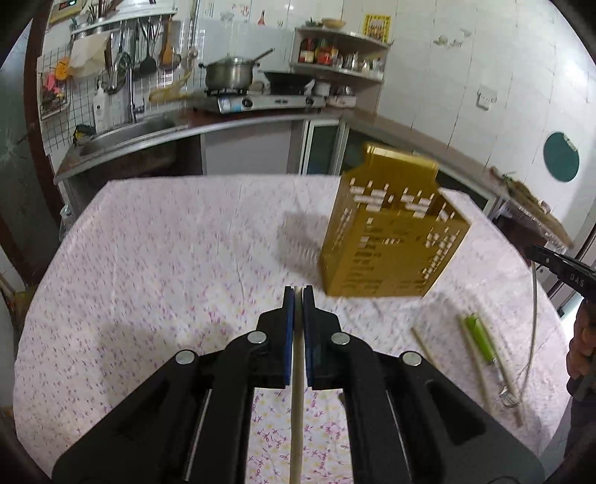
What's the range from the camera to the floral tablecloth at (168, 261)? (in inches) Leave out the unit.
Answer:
10.6
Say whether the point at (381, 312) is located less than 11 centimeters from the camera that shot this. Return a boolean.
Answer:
False
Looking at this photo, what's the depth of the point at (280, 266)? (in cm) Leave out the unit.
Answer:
29.5
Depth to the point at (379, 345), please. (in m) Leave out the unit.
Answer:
0.226
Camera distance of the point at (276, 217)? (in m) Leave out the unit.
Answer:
0.369
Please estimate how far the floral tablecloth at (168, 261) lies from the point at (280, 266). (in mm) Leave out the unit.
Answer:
151
